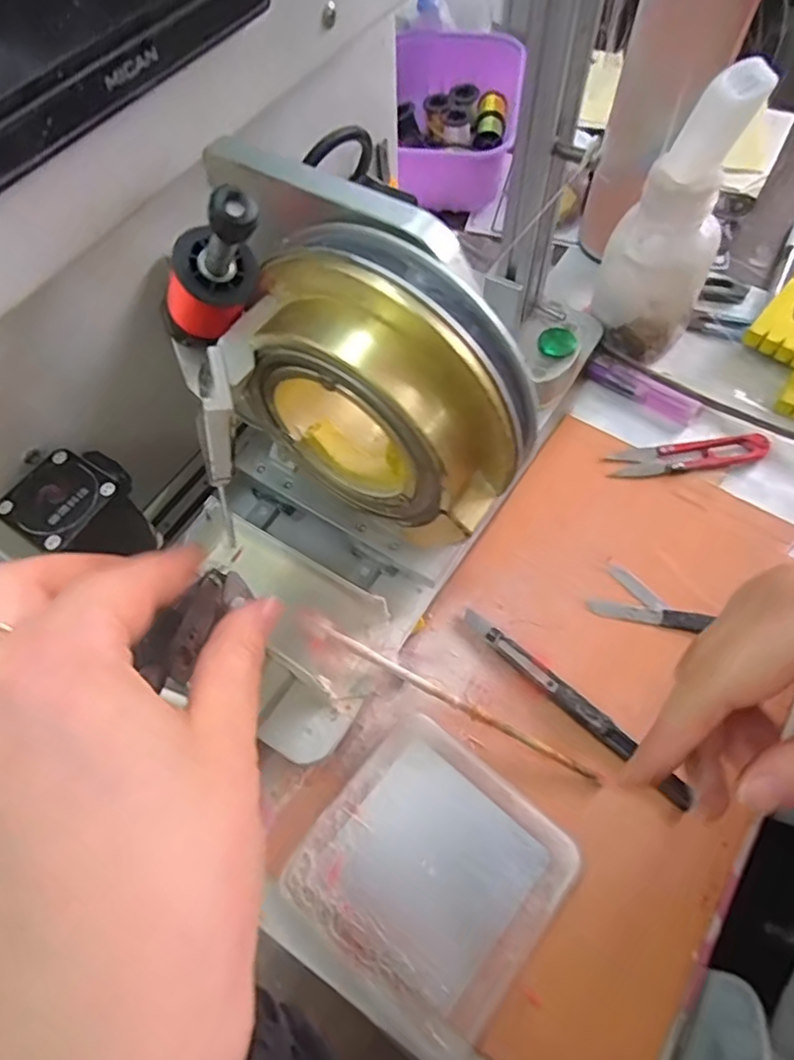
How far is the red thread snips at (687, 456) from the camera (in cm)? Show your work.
Edge pixels: (606, 462), (770, 442)
Actual size parallel to the image plane ≈ 10.6 cm
Size in the image = √((770 - 606)² + (462 - 442)²) = 165 px
Focal length ≈ 610 px
Depth = focal length × actual size / size in the image = 610 × 10.6 / 165 = 39.2 cm
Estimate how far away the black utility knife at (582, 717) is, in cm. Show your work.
Edge pixels: (465, 612), (690, 804)
Actual size parallel to the image plane ≈ 15.6 cm
Size in the image = √((690 - 465)² + (804 - 612)²) = 296 px
Depth = focal length × actual size / size in the image = 610 × 15.6 / 296 = 32.1 cm
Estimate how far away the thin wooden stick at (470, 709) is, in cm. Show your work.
Edge pixels: (305, 622), (596, 772)
Actual size parallel to the image plane ≈ 16.6 cm
Size in the image = √((596 - 305)² + (772 - 622)²) = 327 px
Depth = focal length × actual size / size in the image = 610 × 16.6 / 327 = 31.0 cm
